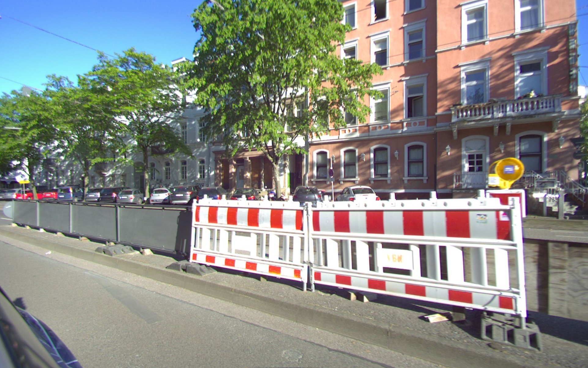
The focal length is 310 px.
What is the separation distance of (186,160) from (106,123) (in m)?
8.75

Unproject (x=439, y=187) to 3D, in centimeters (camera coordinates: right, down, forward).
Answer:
(878, 22, 1865)

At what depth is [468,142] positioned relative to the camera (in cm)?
1804

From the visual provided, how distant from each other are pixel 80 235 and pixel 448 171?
59.9 ft

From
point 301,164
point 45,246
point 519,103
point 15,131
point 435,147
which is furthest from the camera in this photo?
point 15,131

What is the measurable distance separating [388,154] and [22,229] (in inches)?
754

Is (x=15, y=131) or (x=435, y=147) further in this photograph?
(x=15, y=131)

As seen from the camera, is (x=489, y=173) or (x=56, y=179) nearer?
(x=489, y=173)

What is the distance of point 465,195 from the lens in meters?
16.6

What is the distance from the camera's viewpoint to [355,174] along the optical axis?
73.3 ft

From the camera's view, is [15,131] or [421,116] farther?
[15,131]

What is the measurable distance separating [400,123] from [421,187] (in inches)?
172

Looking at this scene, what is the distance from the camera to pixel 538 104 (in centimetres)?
1559

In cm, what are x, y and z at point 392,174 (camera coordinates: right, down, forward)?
(663, -60, 2080)

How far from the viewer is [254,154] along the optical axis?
26.8 m

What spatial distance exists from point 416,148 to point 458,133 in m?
2.84

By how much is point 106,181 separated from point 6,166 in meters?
20.9

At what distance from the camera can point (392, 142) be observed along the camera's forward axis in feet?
68.2

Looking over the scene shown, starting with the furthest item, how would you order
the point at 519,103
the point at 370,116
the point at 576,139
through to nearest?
1. the point at 370,116
2. the point at 519,103
3. the point at 576,139

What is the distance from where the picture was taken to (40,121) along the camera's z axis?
1163 inches

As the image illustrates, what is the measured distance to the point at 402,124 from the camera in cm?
2043

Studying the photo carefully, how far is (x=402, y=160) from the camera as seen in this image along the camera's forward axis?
20.5m

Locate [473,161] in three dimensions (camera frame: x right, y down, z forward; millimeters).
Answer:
(10467, -1281, 17983)
